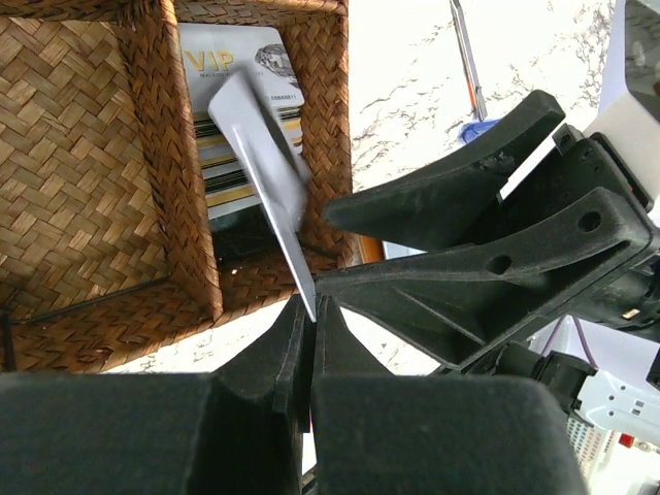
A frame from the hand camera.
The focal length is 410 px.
(1) How far away from the viewer does the surface at <89, 15> sit? (in centimetres) Round it.
Solution: The surface at <89, 15> sits 20 cm from the camera.
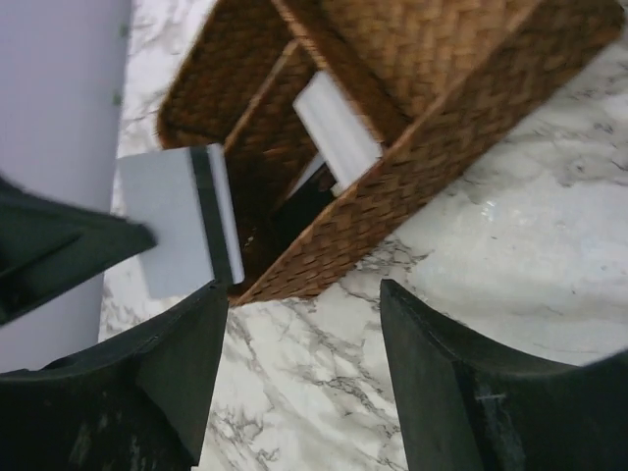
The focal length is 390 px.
(2) How far away from the viewer does the surface at <482, 287> sit? (in centimetres) Round it.
Solution: The surface at <482, 287> sits 22 cm from the camera.
